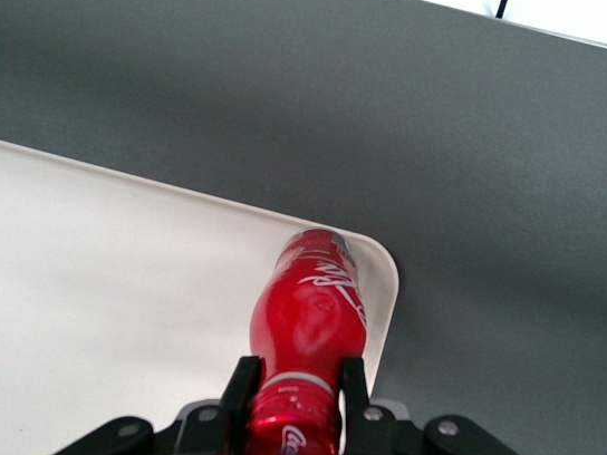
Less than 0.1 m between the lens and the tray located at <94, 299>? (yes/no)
No

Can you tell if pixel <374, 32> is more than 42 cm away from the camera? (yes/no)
No

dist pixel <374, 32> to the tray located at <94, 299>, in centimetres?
Roughly 29.5 cm in a straight line.

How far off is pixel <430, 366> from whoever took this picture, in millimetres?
Pixel <430, 366> sits about 310 mm away.

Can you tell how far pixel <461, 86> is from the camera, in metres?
That's 0.320 m.

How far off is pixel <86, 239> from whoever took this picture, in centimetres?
I'd estimate 33.5 cm.

